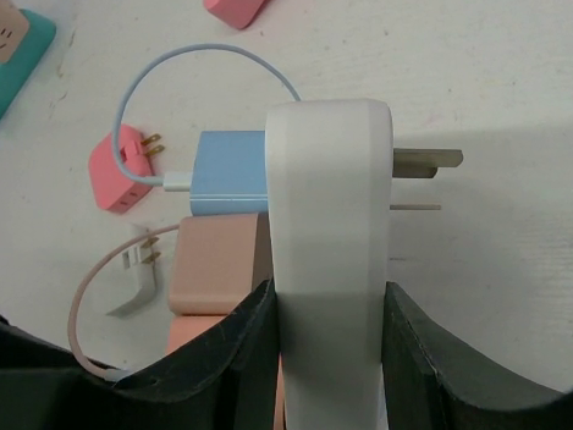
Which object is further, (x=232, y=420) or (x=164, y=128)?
(x=164, y=128)

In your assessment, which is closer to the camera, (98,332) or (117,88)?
(98,332)

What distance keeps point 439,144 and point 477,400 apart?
22.7 centimetres

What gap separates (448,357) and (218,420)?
4.2 cm

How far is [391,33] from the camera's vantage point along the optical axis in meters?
0.30

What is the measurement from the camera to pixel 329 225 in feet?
0.39

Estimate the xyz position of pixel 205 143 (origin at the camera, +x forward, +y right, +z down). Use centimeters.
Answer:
(20.6, -3.3, -2.9)

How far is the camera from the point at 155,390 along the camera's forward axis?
70mm

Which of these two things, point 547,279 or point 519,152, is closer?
point 547,279

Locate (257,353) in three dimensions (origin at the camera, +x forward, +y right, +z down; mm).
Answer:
(99, -6, 29)

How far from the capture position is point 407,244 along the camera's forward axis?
10.35 inches

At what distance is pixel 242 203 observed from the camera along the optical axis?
0.623 ft

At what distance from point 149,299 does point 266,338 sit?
0.907 ft

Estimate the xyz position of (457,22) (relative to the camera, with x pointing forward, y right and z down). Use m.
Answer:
(0.279, 0.101, -0.114)

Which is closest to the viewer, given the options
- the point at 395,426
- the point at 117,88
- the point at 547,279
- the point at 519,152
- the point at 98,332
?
the point at 395,426

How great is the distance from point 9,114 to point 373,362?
22.75 inches

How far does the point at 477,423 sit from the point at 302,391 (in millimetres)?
100

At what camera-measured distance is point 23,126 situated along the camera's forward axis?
55.2 cm

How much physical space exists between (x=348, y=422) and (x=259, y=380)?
0.173ft

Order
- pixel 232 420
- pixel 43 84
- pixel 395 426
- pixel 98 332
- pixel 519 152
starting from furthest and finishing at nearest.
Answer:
1. pixel 43 84
2. pixel 98 332
3. pixel 519 152
4. pixel 395 426
5. pixel 232 420

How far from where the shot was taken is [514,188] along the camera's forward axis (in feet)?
0.78

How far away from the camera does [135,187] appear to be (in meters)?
0.39

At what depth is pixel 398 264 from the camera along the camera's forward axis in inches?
10.35
